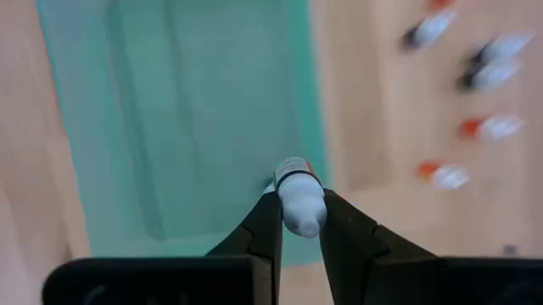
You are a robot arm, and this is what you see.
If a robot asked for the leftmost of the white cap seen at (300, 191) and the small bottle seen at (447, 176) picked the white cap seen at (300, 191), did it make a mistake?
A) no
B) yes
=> A
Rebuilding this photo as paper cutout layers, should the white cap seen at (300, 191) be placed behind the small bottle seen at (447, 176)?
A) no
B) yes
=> A
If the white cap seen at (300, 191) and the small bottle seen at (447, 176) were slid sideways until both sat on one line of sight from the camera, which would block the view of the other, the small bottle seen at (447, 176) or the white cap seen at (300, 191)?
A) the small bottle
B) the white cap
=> B
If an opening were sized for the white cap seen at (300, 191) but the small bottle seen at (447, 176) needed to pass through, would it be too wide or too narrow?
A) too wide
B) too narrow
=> B
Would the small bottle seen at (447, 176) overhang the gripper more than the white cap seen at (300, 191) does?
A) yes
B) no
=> A
